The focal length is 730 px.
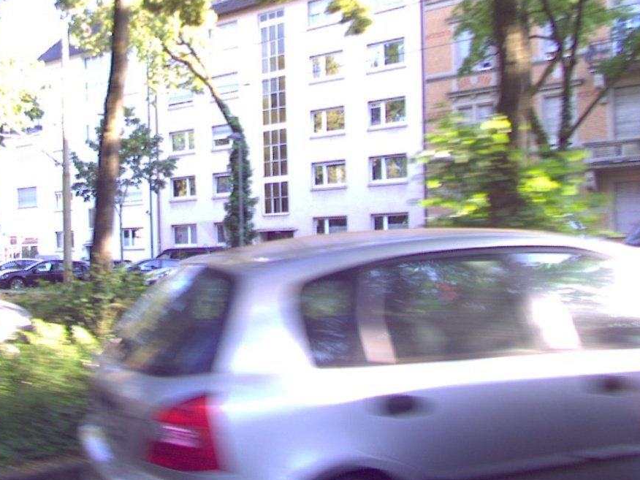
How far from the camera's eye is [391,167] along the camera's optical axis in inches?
1637

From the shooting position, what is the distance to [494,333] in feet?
10.9

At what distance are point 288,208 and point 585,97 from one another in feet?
48.5

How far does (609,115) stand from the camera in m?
31.8

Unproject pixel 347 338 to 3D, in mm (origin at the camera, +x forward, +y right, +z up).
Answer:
(4370, 149, -567)

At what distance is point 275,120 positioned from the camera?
41.9 meters

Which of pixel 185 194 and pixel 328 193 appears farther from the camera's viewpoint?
pixel 185 194

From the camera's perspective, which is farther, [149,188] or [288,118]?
[149,188]

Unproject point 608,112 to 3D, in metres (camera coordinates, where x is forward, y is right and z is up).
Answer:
(31.80, 11.40, 4.96)

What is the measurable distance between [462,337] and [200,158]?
3964cm

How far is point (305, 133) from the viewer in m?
38.7

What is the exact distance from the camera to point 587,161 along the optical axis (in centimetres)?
772

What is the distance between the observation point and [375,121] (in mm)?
40261

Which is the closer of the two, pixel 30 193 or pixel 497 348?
pixel 497 348

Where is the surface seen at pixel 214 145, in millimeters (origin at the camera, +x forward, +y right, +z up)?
(41954, -6158, 5362)

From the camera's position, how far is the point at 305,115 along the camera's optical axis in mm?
38714

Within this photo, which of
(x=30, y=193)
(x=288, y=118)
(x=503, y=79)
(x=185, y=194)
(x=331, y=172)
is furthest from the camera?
(x=30, y=193)

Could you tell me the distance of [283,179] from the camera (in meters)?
39.5

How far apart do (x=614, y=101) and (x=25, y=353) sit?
30255mm

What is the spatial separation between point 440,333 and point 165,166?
85.0 feet

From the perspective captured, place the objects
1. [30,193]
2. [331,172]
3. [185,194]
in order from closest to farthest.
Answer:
[331,172] < [185,194] < [30,193]

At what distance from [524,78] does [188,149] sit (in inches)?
1457

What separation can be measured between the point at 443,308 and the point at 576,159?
4986 mm
